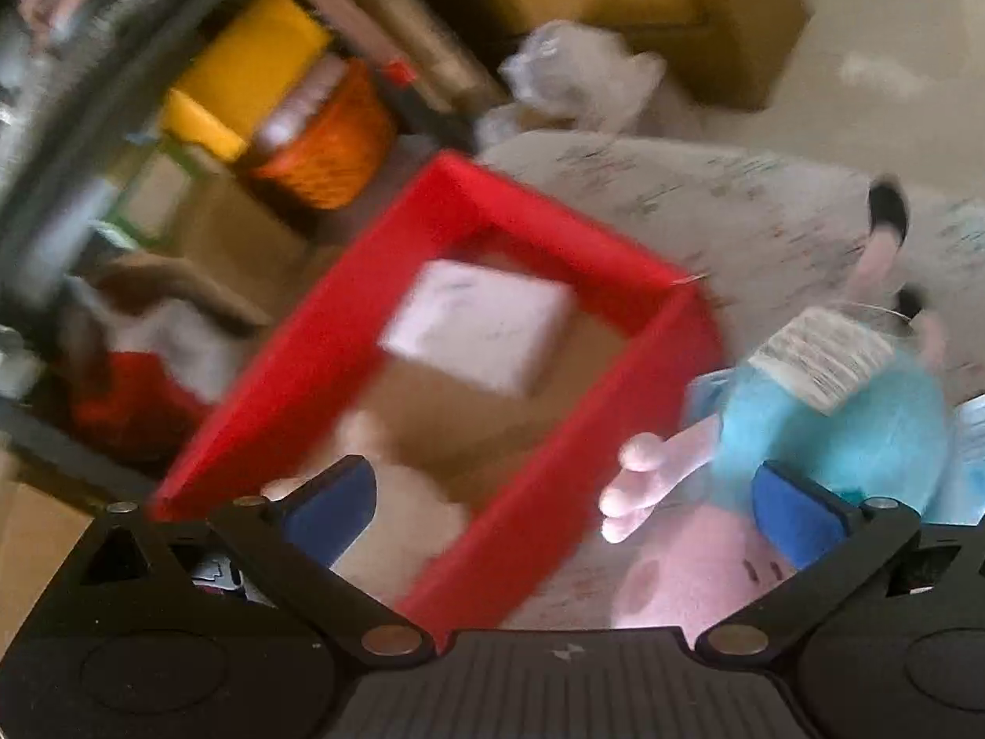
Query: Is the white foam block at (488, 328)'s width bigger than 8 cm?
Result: No.
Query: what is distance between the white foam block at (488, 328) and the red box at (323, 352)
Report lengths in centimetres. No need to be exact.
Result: Around 11 cm.
